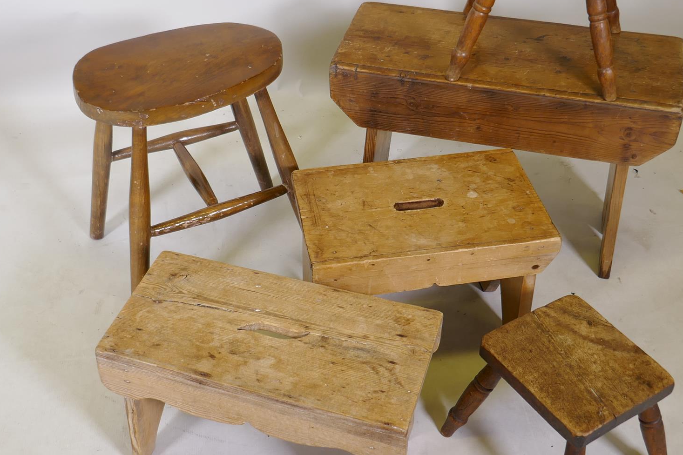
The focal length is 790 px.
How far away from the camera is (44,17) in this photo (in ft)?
9.75

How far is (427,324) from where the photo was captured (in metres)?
1.72

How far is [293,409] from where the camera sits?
154 centimetres

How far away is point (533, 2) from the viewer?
3.16 m

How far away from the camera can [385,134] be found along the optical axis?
96.1 inches

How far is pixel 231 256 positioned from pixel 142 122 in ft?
2.13

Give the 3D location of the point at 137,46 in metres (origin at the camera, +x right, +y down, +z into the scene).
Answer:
(-0.56, -0.50, 2.17)

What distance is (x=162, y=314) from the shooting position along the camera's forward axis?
1713 mm

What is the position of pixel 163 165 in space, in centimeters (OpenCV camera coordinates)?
(-64, -22, 284)

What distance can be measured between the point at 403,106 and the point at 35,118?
157 cm

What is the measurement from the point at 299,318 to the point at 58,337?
2.65 feet

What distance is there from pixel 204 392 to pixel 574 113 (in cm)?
123

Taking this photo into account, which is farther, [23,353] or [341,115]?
[341,115]

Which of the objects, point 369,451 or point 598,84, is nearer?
point 369,451

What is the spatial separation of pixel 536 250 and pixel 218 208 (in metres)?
0.87

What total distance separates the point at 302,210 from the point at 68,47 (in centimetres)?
160

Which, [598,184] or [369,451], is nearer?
[369,451]

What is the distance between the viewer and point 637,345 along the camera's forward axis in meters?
1.81

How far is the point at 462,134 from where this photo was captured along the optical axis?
2.29 m

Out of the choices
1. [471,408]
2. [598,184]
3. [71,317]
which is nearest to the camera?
[471,408]

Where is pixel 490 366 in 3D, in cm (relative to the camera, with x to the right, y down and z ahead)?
(32, 30, 174)

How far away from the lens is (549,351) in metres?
1.70

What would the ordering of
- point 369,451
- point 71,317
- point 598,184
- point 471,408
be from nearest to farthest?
1. point 369,451
2. point 471,408
3. point 71,317
4. point 598,184
